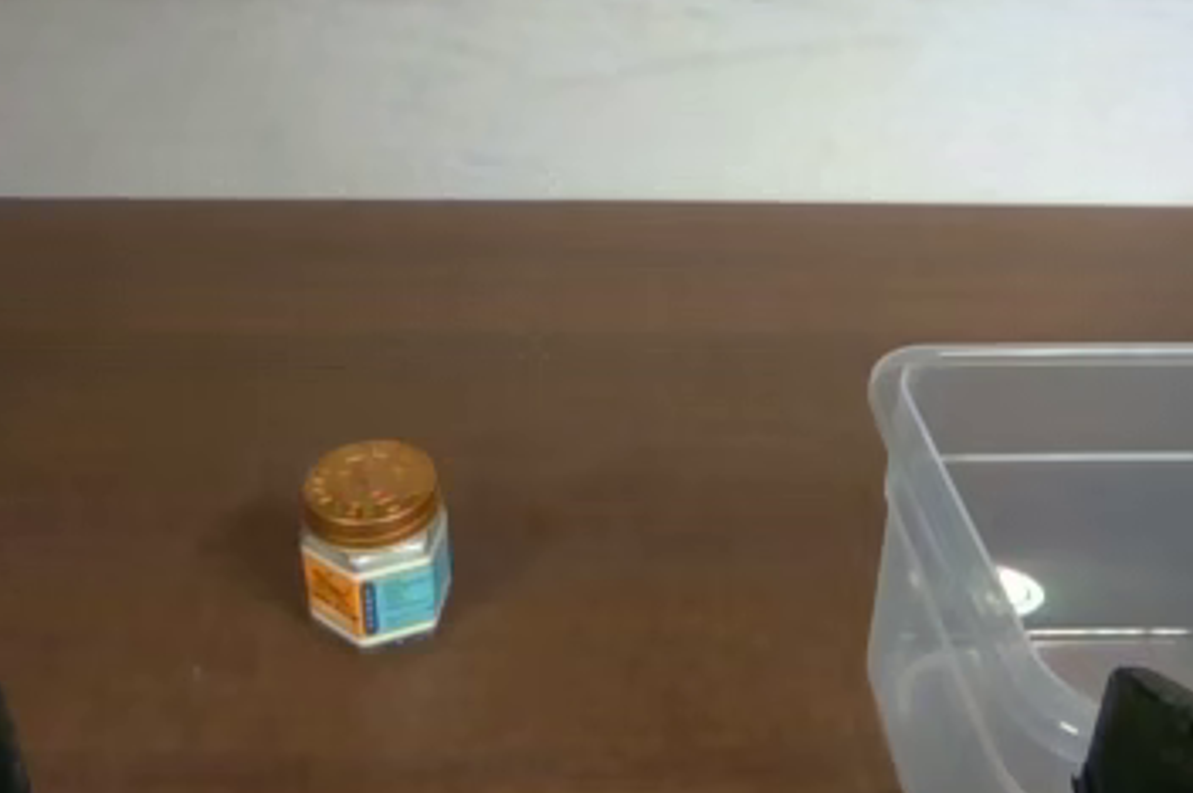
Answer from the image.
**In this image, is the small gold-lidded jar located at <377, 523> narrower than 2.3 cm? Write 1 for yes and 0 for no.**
0

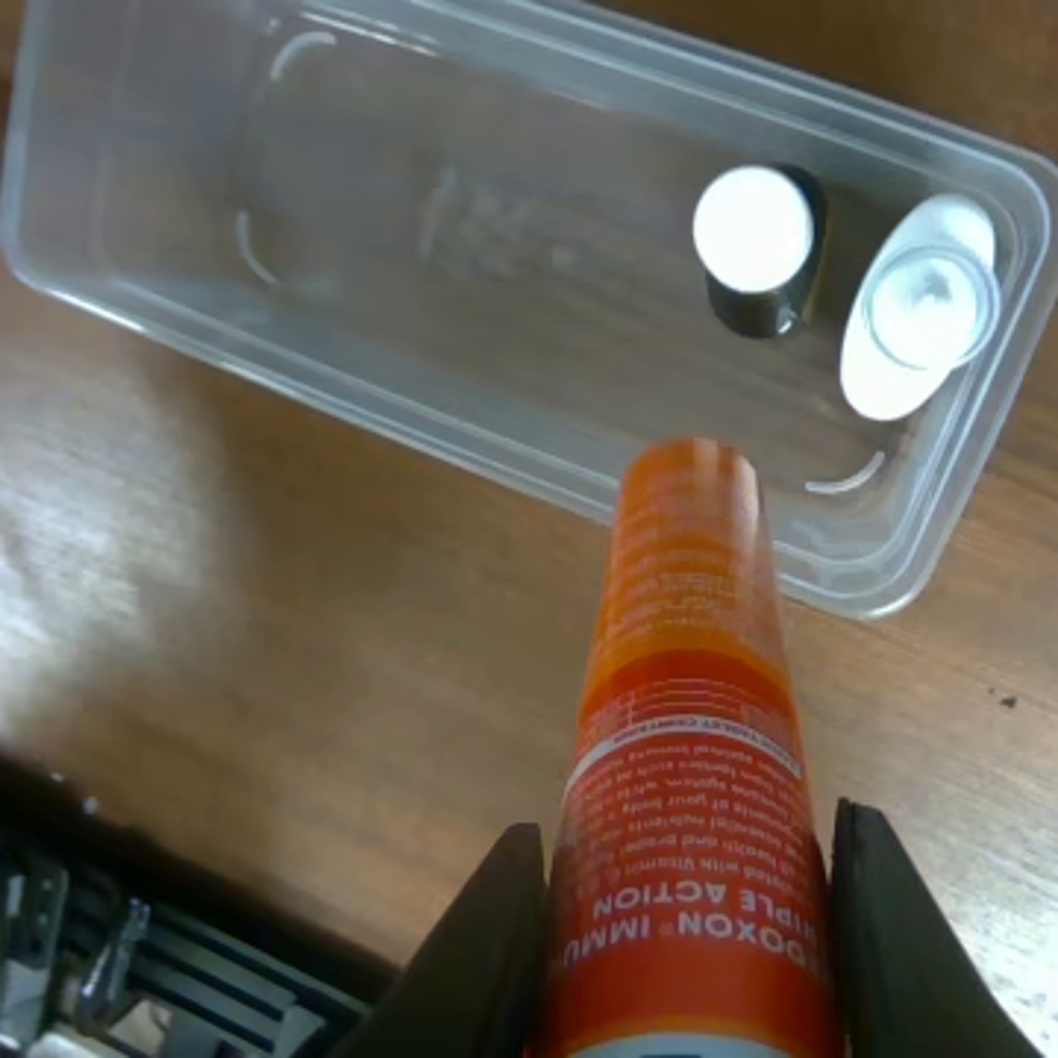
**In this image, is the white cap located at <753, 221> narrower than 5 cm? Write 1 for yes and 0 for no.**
1

